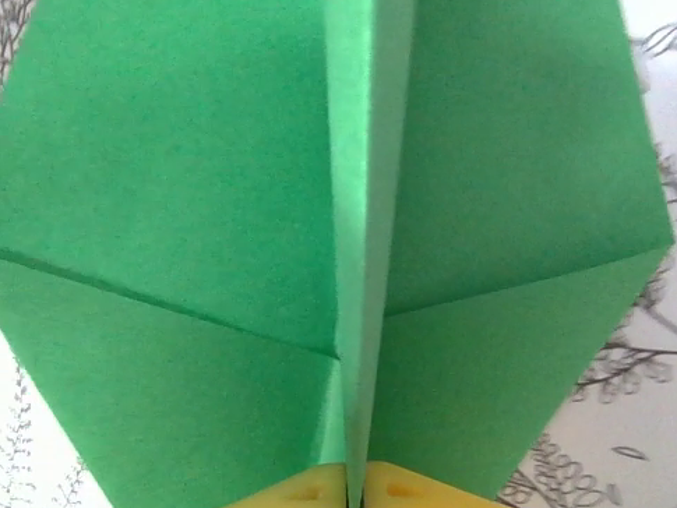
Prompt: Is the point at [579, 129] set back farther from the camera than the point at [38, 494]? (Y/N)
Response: N

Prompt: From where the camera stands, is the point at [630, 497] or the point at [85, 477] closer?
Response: the point at [630, 497]

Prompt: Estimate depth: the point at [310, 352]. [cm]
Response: around 9.6 cm

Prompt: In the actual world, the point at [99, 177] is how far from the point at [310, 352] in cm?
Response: around 4.8 cm

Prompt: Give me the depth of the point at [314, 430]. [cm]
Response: around 10.0 cm

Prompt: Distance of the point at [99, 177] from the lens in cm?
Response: around 9.6 cm

